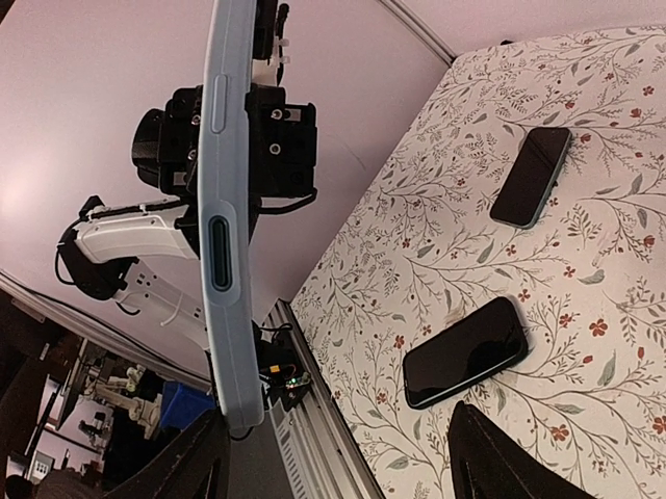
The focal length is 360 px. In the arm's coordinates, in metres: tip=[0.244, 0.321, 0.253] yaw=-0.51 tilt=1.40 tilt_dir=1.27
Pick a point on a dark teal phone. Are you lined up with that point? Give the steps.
Dark teal phone: pixel (535, 171)
Spot straight below the gripper: (577, 465)
Offset right in the picture ≈ 0.100 m (measured in the arm's xy plane; from this camera angle, the point appears left of the landing spot)
Offset up in the picture ≈ 0.308 m
Picture right, in the arm's axes = (cos(yaw), sin(yaw)) = (cos(-0.51), sin(-0.51)) = (0.873, -0.488)
Picture up, in the arm's axes = (-sin(yaw), cos(yaw)) = (0.488, 0.873)
Move = offset right × picture right + offset up × picture up = 0.100 × (0.873, -0.488) + 0.308 × (0.488, 0.873) = (0.238, 0.220) m
New position = tip + move = (0.244, 0.321) + (0.238, 0.220) = (0.482, 0.541) m
Distance to move = √(0.238² + 0.220²) = 0.324 m
Lined up (within 0.02 m)? 0.324 ≥ 0.02, so no
